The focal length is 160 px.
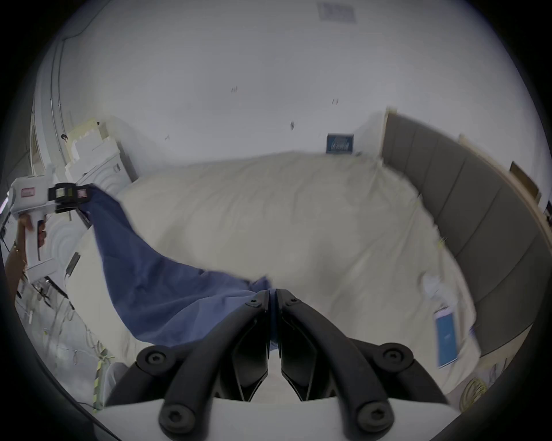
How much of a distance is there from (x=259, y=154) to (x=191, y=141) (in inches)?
21.52

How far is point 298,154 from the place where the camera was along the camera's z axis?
956 millimetres

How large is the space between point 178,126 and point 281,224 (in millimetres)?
1132

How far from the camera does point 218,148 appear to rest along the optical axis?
1065 mm

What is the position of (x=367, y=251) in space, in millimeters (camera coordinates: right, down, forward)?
(244, 82, 390)

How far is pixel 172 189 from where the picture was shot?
0.806 m

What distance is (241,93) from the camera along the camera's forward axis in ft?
2.614

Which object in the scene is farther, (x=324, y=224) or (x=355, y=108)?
(x=355, y=108)

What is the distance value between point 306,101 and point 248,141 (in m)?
0.468

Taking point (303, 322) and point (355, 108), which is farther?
point (355, 108)

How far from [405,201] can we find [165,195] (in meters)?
1.142

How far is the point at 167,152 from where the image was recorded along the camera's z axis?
1.098 m

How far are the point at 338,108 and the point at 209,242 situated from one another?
3.304 ft

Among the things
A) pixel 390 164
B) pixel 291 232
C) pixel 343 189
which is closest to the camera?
pixel 291 232

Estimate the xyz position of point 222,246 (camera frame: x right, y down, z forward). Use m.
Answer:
(-0.160, 0.077, 0.468)

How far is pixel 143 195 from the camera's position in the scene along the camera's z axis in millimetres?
812

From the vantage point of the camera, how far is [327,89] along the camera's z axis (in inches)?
28.58

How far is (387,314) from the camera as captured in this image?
267mm

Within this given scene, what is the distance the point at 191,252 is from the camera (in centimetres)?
45.9

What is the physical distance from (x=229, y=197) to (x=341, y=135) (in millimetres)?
806

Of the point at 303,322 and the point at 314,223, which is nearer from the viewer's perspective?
the point at 303,322

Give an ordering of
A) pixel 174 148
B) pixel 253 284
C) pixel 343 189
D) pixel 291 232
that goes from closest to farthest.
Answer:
pixel 253 284 < pixel 291 232 < pixel 343 189 < pixel 174 148

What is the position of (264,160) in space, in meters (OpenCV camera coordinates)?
(-0.067, -0.358, 0.931)
